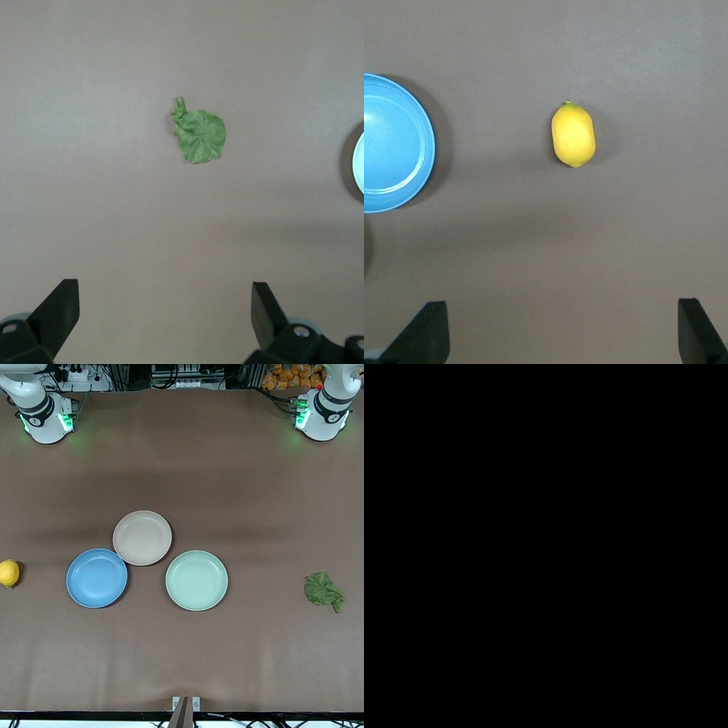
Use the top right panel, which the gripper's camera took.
Along the direction of approach, how far does the lemon located at (x=573, y=135) lie ahead of the tips? Measure in metres. No need to be exact. Leave out the unit. -> 0.36
